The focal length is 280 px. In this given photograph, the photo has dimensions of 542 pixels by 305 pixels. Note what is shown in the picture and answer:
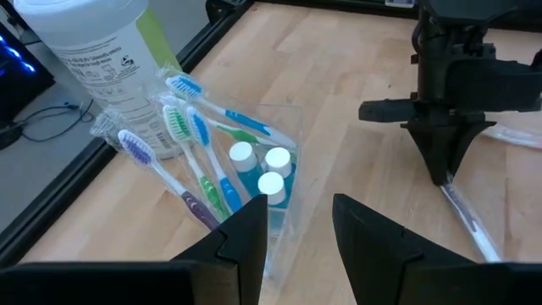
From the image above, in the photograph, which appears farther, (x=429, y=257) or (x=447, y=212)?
(x=447, y=212)

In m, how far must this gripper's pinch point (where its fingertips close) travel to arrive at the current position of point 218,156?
0.128

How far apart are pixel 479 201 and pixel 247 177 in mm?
254

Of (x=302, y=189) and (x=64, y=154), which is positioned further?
(x=64, y=154)

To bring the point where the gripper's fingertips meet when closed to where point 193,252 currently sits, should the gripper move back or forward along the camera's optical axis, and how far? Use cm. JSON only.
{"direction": "back", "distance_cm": 4.7}

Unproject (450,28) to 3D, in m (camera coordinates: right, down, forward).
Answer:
(0.149, -0.106, 0.227)

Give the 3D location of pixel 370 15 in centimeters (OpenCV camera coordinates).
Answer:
(18.7, -26.8, 52.5)

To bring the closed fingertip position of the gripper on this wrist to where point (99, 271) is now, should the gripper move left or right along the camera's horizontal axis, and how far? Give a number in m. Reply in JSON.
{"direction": "left", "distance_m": 0.033}

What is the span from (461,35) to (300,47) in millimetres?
301

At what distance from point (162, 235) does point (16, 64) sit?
227.0 cm

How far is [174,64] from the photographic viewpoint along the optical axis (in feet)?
1.045

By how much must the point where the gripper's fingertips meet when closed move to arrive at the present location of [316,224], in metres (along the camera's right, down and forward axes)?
(0.038, 0.059, 0.197)

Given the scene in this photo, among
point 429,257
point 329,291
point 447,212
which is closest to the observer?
point 429,257

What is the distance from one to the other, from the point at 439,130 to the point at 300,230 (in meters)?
0.176

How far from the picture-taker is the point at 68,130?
66.50 inches

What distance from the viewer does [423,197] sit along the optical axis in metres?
0.307

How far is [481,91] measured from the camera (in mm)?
229

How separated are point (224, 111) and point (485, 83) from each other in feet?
0.754

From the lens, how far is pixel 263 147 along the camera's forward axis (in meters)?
0.285

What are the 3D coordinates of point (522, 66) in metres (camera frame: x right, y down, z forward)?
(0.206, -0.073, 0.224)

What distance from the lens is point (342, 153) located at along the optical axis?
355 millimetres

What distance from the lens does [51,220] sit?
347 mm

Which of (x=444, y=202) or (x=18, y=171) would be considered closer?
(x=444, y=202)

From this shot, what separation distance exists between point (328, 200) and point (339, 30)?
1.144 feet

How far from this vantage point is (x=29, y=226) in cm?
33.3

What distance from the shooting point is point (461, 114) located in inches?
9.98

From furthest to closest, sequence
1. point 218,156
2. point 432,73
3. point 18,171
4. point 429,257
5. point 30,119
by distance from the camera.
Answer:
point 30,119 → point 18,171 → point 432,73 → point 218,156 → point 429,257
